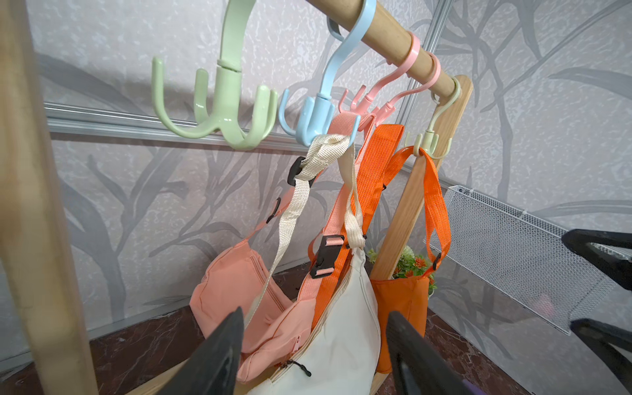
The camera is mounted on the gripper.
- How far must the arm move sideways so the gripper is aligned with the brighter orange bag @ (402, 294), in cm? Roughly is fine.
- 16 centimetres right or so.
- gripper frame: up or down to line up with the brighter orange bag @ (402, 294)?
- You'd move down.
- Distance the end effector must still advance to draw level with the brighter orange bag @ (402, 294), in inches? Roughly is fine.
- 9 inches in the pointing direction.
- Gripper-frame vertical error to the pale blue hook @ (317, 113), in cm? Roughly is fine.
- You'd move 6 centimetres up.
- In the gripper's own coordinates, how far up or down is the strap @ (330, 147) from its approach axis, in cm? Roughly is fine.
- The gripper should go 4 centimetres up.
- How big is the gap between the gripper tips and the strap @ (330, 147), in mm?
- About 138 millimetres straight-line.
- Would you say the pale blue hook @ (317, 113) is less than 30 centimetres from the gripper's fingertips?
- Yes.
